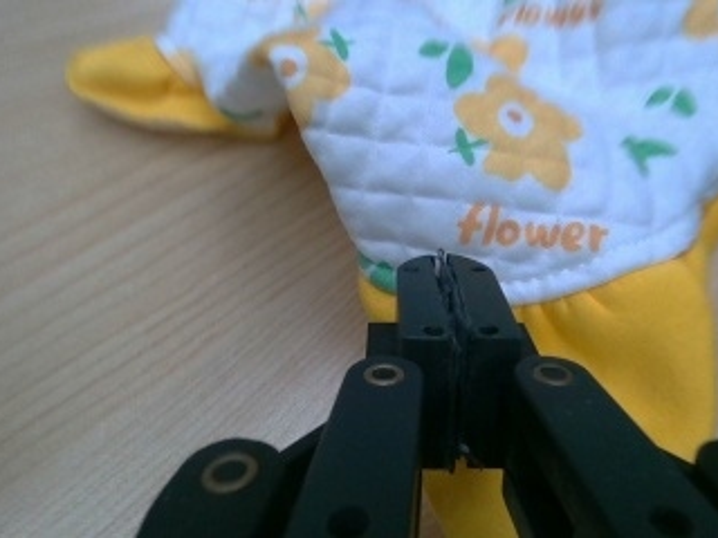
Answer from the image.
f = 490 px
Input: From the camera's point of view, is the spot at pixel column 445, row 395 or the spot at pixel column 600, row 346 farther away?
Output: spot at pixel column 600, row 346
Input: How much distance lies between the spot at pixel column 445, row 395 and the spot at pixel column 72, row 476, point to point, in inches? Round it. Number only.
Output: 4
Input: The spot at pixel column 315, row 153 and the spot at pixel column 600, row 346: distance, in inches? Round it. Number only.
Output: 3
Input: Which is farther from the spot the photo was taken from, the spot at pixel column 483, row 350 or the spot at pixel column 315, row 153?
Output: spot at pixel column 315, row 153
